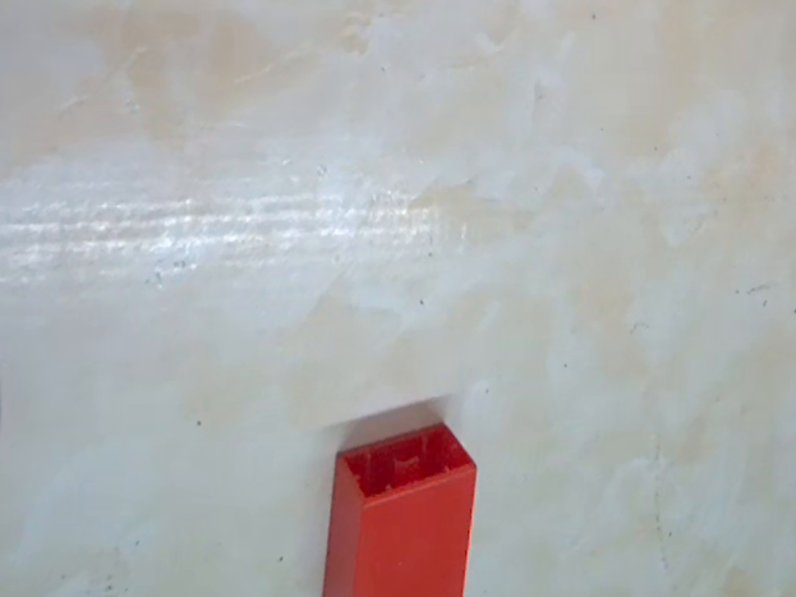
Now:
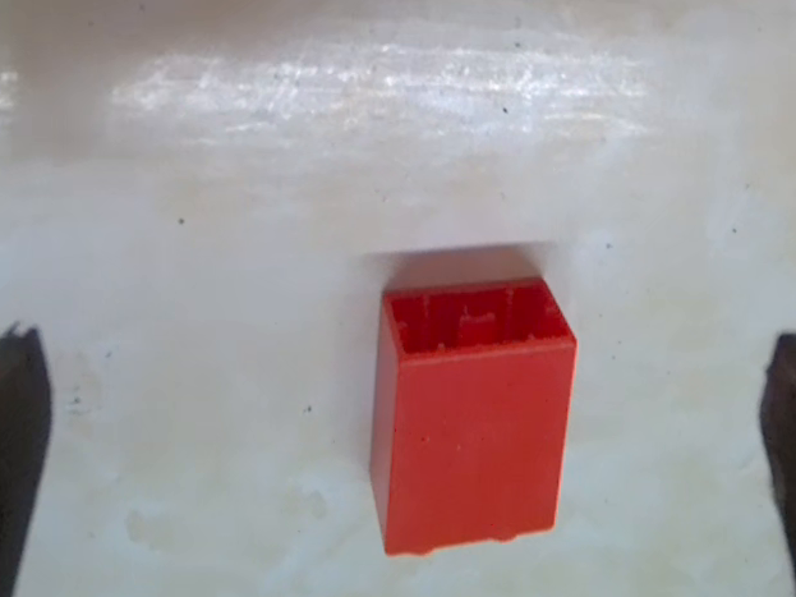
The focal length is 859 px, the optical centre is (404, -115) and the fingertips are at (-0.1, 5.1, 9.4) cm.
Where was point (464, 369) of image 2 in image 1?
[404, 502]
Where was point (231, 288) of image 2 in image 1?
[231, 470]
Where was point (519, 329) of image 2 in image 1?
[437, 464]
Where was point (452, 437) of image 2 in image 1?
[395, 558]
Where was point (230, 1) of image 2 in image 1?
[245, 251]
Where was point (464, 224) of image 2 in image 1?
[393, 391]
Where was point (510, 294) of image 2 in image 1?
[424, 440]
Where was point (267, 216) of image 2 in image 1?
[260, 408]
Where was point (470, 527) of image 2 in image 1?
out of view
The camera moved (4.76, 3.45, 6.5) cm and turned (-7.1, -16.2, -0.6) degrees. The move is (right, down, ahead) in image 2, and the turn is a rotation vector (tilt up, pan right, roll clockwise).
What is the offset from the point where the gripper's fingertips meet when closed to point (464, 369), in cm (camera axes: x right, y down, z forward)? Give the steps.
Same point in image 1: (404, 502)
Lens distortion: small
Without the rotation = (404, 502) rotated by (7.1, 16.2, 0.6) degrees = (638, 374)
Parallax in x = 638 − 464 = 174 px
Pixels from centre = 638 − 404 = 234 px
Depth = (focal length × move right − pixels from centre × move ahead) ÷ parallax = (859 × 4.76 − 234 × 6.5) ÷ 174 = (4088.84 − 1521) ÷ 174 = 2567.84 ÷ 174 = 14.8 cm
Right of the camera ≈ 1.0 cm
Down from the camera ≈ 7.8 cm
Offset = (right, down, depth) − fingertips = (1.0, 7.8, 14.8) − (-0.1, 5.1, 9.4) = (1.1, 2.7, 5.4) cm
Between the fingers? no
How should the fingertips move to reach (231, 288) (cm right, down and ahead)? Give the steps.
Same point in image 1: (231, 470)
Lens distortion: small
Without the rotation = (231, 470) rotated by (7.1, 16.2, 0.6) degrees = (475, 317)
Parallax in x = 475 − 231 = 244 px
Pixels from centre = 475 − 404 = 71 px
Depth = (focal length × move right − pixels from centre × move ahead) ÷ parallax = (859 × 4.76 − 71 × 6.5) ÷ 244 = (4088.84 − 461.5) ÷ 244 = 3627.34 ÷ 244 = 14.9 cm
Right of the camera ≈ -3.0 cm
Down from the camera ≈ 6.5 cm
Offset = (right, down, depth) − fingertips = (-3.0, 6.5, 14.9) − (-0.1, 5.1, 9.4) = (-2.9, 1.4, 5.5) cm
Between the fingers? no
